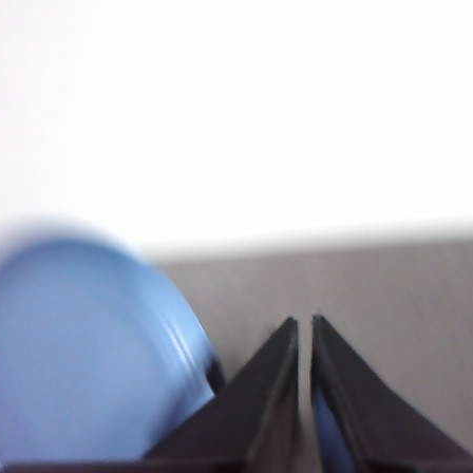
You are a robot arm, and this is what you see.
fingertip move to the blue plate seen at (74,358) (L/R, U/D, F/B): 14.8 cm to the left, 12.3 cm down, 15.0 cm forward
